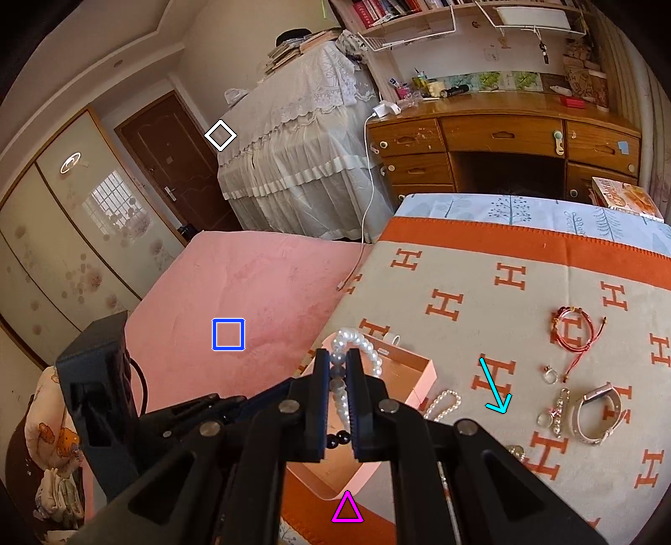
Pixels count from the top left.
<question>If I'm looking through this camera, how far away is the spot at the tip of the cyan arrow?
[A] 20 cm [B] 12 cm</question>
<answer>[A]</answer>
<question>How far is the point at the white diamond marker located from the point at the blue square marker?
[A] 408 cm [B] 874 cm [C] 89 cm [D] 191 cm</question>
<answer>[D]</answer>
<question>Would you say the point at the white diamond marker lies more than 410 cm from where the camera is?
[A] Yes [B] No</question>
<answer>[B]</answer>
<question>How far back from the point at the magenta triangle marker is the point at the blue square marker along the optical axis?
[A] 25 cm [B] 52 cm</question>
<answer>[B]</answer>
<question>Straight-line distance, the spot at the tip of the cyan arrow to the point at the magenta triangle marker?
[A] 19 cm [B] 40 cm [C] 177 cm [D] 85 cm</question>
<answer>[A]</answer>
